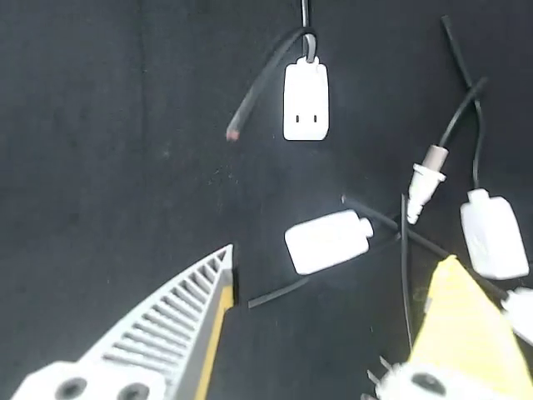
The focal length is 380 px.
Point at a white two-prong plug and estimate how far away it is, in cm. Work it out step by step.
Location: (306, 92)
Opposite edges: (306, 61), (306, 140)
Size in pixels = 140 − 61 = 79 px
Actual size ≈ 5.1 cm
Depth = focal length × actual size / size in pixels = 380 × 5.1 / 79 = 24.5 cm
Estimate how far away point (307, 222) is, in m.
0.25
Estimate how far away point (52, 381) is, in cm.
7.0
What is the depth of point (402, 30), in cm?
26.3
